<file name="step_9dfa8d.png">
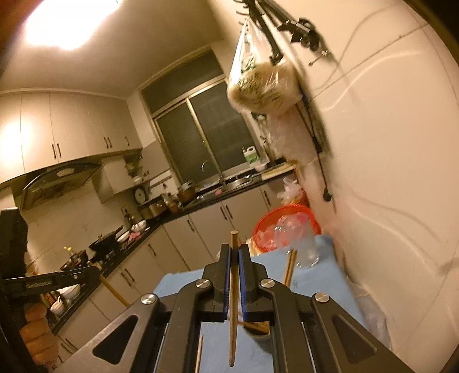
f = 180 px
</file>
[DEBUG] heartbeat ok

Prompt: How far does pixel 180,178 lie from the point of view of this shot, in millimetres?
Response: The camera sees pixel 180,178 at a depth of 2258 millimeters.

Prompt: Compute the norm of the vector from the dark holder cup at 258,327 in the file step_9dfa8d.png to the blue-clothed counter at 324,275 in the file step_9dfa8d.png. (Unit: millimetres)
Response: The direct distance between the dark holder cup at 258,327 in the file step_9dfa8d.png and the blue-clothed counter at 324,275 in the file step_9dfa8d.png works out to 243 millimeters.

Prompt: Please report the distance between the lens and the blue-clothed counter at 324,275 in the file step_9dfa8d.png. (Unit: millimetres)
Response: The distance between the lens and the blue-clothed counter at 324,275 in the file step_9dfa8d.png is 402 millimeters.

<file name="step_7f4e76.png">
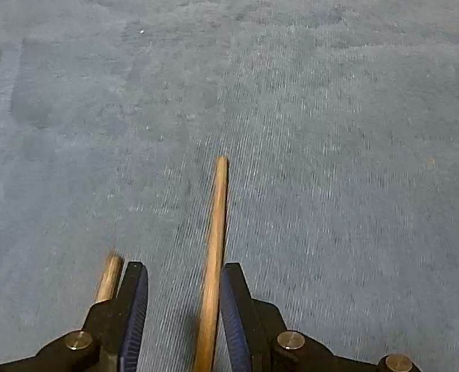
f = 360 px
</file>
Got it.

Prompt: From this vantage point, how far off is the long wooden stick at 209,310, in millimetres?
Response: Along the camera's viewing axis, the long wooden stick at 209,310 is 154 millimeters out.

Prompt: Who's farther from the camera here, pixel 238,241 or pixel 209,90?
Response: Comparing how far pixel 238,241 and pixel 209,90 are from the camera, the farther is pixel 209,90.

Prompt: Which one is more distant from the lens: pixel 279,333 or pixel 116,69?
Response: Comparing how far pixel 279,333 and pixel 116,69 are from the camera, the farther is pixel 116,69.

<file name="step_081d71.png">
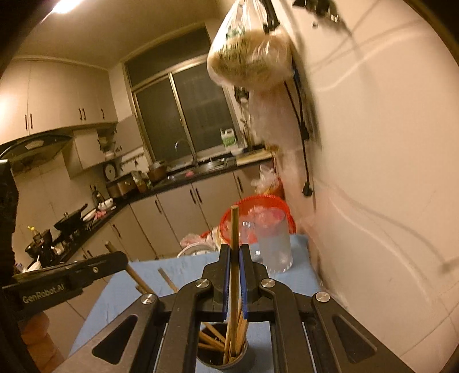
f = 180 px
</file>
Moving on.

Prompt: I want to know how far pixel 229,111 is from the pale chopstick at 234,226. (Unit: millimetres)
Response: Between pixel 229,111 and the pale chopstick at 234,226, the distance is 1982 millimeters.

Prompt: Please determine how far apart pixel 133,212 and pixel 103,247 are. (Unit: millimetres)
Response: The vector from pixel 133,212 to pixel 103,247 has a length of 563 millimeters.

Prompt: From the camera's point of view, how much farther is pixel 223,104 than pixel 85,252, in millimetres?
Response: The depth of pixel 223,104 minus the depth of pixel 85,252 comes out to 878 millimeters.

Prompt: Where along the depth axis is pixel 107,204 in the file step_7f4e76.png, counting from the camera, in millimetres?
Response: Along the camera's viewing axis, pixel 107,204 in the file step_7f4e76.png is 187 millimeters out.

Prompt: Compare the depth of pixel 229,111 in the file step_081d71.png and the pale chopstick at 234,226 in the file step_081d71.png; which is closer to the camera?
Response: Of pixel 229,111 in the file step_081d71.png and the pale chopstick at 234,226 in the file step_081d71.png, the camera is closer to the pale chopstick at 234,226 in the file step_081d71.png.

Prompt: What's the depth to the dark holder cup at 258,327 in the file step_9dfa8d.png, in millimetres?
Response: The estimated depth of the dark holder cup at 258,327 in the file step_9dfa8d.png from the camera is 273 millimeters.

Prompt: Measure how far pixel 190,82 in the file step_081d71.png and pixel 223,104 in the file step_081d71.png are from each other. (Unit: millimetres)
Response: The direct distance between pixel 190,82 in the file step_081d71.png and pixel 223,104 in the file step_081d71.png works out to 483 millimeters.

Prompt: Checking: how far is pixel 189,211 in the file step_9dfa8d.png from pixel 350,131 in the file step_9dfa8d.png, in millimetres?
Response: The direct distance between pixel 189,211 in the file step_9dfa8d.png and pixel 350,131 in the file step_9dfa8d.png works out to 1555 millimeters.

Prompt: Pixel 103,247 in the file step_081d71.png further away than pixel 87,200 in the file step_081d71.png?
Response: Nope.

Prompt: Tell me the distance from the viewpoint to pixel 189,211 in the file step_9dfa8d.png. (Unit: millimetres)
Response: Seen from the camera, pixel 189,211 in the file step_9dfa8d.png lies at a depth of 1682 millimeters.

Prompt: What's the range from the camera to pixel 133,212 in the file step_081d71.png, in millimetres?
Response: Pixel 133,212 in the file step_081d71.png sits 1591 millimeters from the camera.

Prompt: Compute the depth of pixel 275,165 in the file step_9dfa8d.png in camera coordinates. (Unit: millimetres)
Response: From the lens, pixel 275,165 in the file step_9dfa8d.png is about 1733 millimeters away.

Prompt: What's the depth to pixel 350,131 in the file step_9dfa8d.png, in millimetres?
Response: The scene depth at pixel 350,131 in the file step_9dfa8d.png is 304 millimeters.

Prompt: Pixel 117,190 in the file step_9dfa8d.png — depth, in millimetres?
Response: The camera is separated from pixel 117,190 in the file step_9dfa8d.png by 1571 millimeters.

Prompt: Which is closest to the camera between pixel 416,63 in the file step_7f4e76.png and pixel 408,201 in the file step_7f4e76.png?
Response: Looking at pixel 416,63 in the file step_7f4e76.png and pixel 408,201 in the file step_7f4e76.png, what sits nearer the lens is pixel 408,201 in the file step_7f4e76.png.

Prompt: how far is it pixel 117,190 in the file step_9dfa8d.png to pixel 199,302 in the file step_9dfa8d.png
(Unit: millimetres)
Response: In the real scene, pixel 117,190 in the file step_9dfa8d.png and pixel 199,302 in the file step_9dfa8d.png are separated by 1931 millimeters, point to point.

